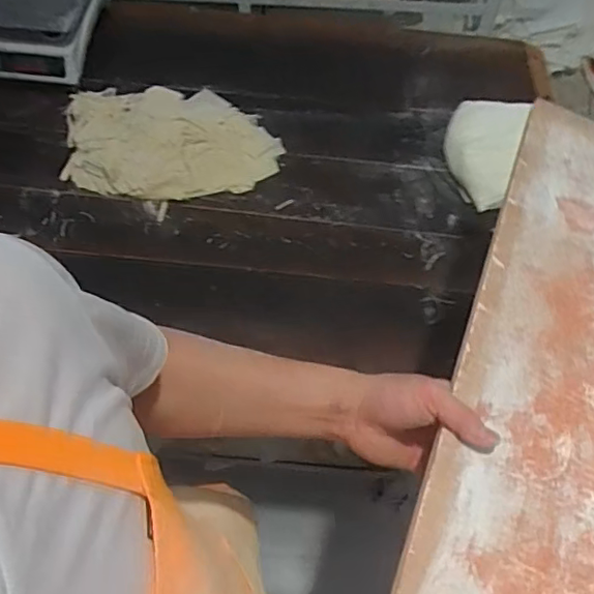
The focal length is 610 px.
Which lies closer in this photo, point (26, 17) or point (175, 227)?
point (175, 227)

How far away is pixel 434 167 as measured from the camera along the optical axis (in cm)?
113.4

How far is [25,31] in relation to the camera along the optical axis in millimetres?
1259

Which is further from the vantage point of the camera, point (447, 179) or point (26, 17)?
point (26, 17)

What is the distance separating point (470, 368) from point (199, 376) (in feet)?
0.773

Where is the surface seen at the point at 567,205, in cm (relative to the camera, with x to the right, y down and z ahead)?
(30.0, -10.1, 67.2)

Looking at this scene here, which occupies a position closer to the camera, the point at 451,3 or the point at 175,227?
the point at 175,227

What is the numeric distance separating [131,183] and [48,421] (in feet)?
2.873

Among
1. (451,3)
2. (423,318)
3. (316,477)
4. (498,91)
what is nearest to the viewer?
(423,318)

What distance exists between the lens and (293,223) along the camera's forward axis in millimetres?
1050

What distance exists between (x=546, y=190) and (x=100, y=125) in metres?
0.832

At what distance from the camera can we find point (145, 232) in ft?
3.427

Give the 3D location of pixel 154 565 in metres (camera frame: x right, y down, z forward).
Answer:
(-0.067, 0.127, 0.286)

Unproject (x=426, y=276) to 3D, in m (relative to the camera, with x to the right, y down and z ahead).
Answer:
(0.213, -0.033, 0.993)

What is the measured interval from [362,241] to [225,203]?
0.833 feet

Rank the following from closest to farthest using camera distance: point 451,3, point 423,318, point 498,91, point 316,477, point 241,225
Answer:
1. point 423,318
2. point 241,225
3. point 498,91
4. point 316,477
5. point 451,3

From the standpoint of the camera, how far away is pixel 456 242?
1.030 m

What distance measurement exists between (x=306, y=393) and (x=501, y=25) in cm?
227.8

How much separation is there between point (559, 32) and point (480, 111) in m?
1.563

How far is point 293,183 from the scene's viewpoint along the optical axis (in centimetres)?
109.4

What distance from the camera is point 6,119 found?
1254 mm

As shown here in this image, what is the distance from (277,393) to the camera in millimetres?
521

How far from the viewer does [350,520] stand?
4.890 feet
